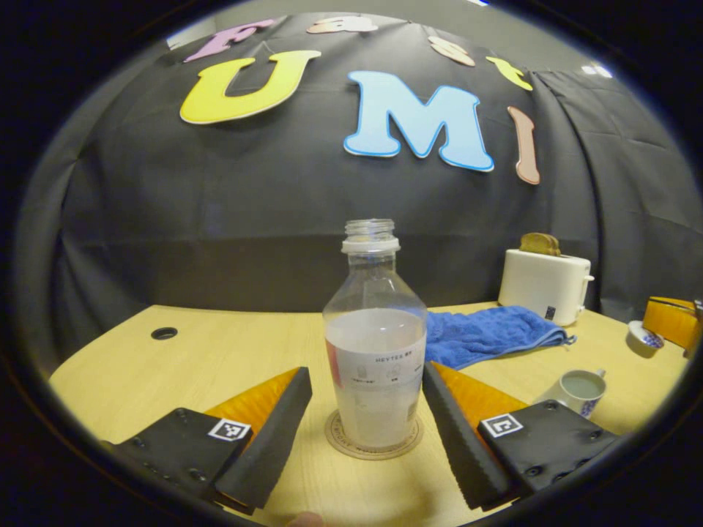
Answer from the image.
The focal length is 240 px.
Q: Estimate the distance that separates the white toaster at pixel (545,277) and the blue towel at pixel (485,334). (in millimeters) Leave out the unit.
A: 237
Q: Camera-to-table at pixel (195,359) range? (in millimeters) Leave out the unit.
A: 269
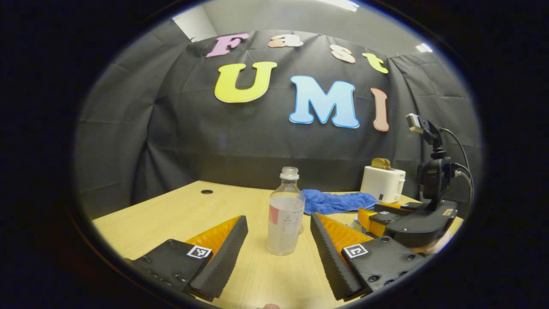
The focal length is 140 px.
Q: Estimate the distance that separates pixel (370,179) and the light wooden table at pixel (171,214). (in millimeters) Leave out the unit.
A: 850
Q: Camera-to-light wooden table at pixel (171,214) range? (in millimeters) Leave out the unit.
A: 295
